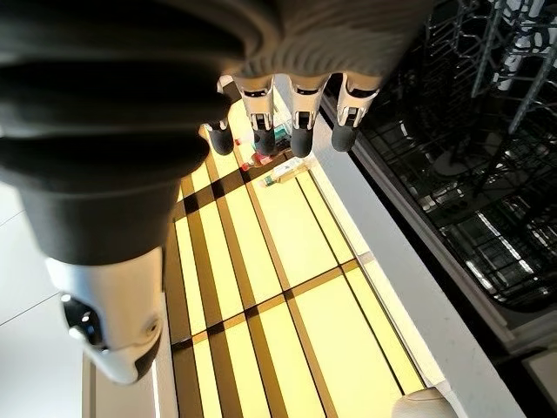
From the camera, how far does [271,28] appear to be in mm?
61

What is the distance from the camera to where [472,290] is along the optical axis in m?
0.24

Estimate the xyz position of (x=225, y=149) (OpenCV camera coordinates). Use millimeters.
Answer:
(-25, -46, 174)

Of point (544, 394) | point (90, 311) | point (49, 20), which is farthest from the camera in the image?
point (544, 394)

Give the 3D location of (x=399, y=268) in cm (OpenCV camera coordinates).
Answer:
(11.4, 4.1, 23.3)

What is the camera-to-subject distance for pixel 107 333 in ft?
0.23

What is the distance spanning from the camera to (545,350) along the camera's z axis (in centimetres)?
20.9

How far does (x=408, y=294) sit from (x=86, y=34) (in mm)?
246

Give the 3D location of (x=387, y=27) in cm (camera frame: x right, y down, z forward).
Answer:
(3.2, -5.1, 7.3)

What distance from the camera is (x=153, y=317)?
2.97 inches

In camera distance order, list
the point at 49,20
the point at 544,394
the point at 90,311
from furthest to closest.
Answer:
the point at 544,394, the point at 90,311, the point at 49,20

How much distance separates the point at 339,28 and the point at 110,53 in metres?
0.06

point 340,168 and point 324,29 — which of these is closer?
point 324,29

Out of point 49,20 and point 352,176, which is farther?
point 352,176

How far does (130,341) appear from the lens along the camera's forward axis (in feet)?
0.24

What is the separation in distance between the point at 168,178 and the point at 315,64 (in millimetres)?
59

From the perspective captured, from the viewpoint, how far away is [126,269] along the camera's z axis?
0.06m

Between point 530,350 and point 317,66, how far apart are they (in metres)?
0.28

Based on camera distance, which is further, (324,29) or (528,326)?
(528,326)

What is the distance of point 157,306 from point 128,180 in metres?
0.04

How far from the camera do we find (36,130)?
4.7 cm

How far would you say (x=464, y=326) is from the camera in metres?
0.21
